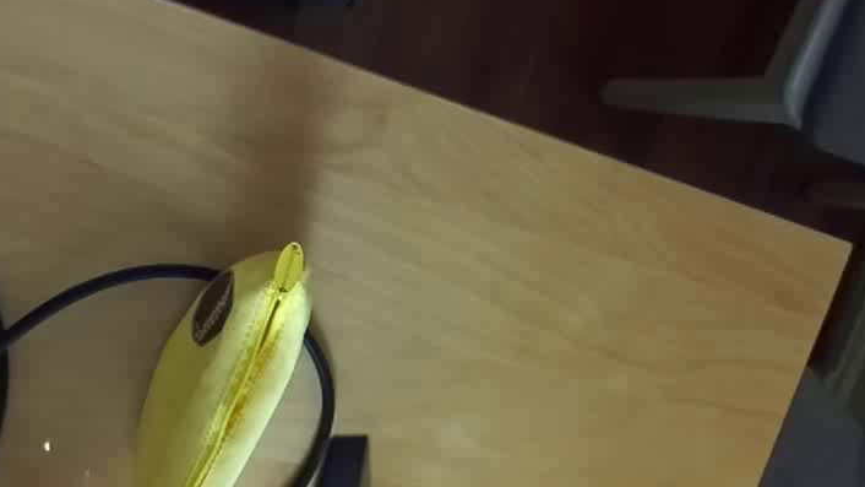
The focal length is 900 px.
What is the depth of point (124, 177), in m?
0.497
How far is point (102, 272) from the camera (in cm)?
50.8
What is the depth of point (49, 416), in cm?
52.0
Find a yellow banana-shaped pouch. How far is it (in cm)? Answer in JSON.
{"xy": [178, 405], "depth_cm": 50.2}
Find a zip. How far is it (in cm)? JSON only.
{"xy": [237, 405], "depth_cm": 49.2}
